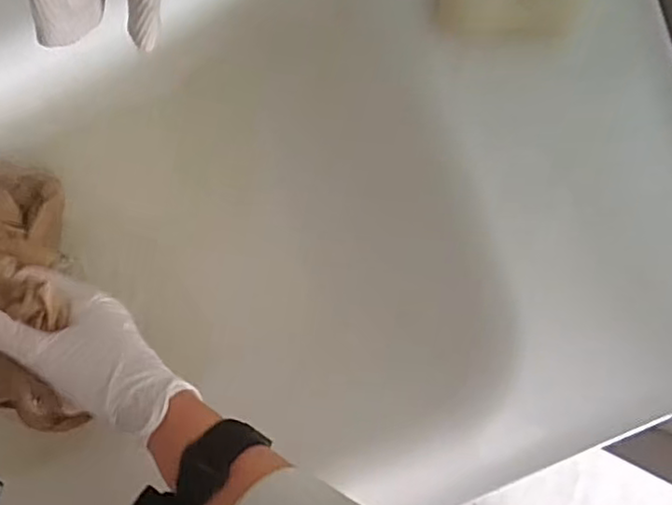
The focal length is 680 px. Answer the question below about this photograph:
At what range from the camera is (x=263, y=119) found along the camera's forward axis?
52.8 cm

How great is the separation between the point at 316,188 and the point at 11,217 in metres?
0.230

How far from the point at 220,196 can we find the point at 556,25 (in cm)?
25.4

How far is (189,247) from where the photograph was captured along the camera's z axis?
0.544 metres

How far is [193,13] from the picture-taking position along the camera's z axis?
1.526 ft

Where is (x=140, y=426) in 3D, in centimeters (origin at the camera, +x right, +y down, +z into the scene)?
(-11.0, 9.7, 36.0)

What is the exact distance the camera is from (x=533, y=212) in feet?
1.566

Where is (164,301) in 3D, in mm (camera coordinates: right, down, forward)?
(-143, 41, 542)

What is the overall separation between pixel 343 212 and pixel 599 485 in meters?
1.114

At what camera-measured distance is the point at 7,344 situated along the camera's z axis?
358 mm

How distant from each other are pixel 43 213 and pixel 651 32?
0.414 meters

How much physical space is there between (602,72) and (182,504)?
0.361 meters

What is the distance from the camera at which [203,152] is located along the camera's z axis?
53.3cm

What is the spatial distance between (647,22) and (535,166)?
0.102 meters

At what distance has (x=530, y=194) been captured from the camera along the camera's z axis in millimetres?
478

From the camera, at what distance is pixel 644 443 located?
2.299ft

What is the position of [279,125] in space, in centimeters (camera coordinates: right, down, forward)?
(-4.8, -9.6, 52.9)

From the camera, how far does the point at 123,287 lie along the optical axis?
1.749 ft
